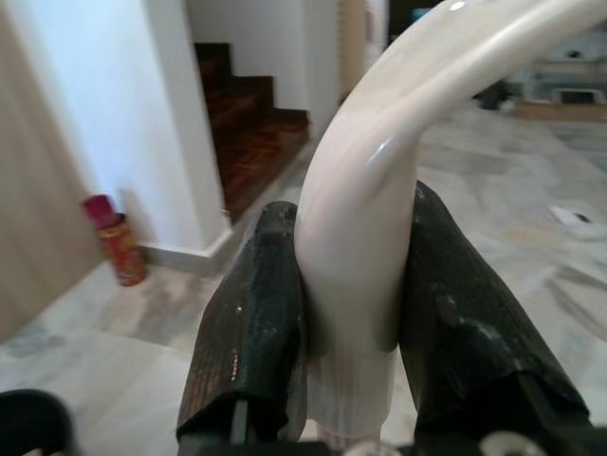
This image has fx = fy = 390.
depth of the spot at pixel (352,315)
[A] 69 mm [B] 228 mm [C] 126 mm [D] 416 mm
[A]
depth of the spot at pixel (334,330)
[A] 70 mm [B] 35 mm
[A]
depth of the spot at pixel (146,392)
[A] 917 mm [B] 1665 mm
[A]
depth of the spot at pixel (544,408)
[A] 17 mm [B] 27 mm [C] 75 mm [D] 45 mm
[C]
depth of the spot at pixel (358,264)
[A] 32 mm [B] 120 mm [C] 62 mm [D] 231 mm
[C]
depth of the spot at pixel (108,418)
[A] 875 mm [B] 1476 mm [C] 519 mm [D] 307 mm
[A]
